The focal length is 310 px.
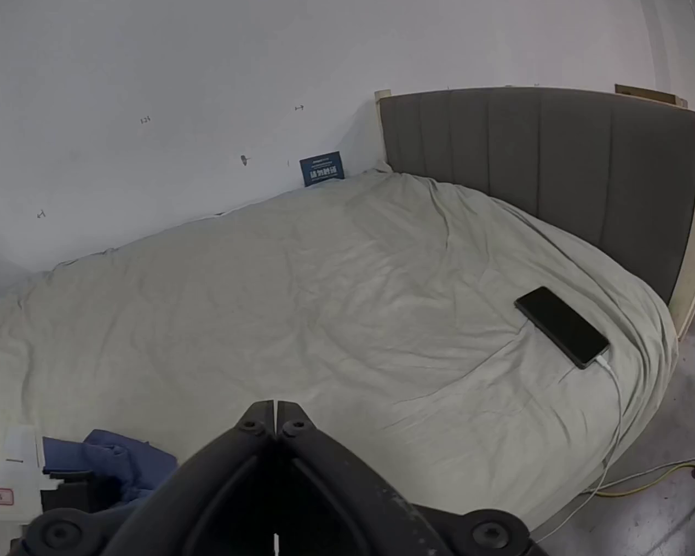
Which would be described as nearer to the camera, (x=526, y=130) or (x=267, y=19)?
(x=526, y=130)

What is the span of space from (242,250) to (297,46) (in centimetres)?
88.9

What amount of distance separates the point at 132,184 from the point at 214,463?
1322 millimetres

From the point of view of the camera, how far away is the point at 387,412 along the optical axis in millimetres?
340

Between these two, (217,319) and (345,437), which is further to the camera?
(217,319)

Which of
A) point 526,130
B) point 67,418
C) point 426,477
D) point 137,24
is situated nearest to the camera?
point 426,477

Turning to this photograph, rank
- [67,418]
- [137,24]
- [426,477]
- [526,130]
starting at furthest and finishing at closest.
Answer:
[137,24]
[526,130]
[67,418]
[426,477]

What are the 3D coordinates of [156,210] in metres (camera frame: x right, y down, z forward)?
(-0.774, -0.283, 1.089)

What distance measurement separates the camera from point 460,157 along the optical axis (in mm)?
768

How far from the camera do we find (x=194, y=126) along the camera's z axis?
39.66 inches

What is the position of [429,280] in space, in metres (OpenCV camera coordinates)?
(0.143, 0.004, 0.533)

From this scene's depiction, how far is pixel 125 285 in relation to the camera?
26.86 inches

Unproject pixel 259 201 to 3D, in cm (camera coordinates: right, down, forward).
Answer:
(-36.2, -32.3, 123.4)

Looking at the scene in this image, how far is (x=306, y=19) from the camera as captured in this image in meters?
0.96

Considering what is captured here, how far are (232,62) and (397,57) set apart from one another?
70.7 centimetres

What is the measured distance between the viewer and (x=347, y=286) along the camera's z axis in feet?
1.82

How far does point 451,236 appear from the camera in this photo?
0.62 m

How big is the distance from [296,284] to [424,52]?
4.202 feet

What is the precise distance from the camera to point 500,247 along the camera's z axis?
567 millimetres

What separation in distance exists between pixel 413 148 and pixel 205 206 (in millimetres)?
843

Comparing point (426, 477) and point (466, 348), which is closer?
point (426, 477)

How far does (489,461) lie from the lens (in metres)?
0.27

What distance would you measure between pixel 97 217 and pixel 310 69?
109.7 centimetres
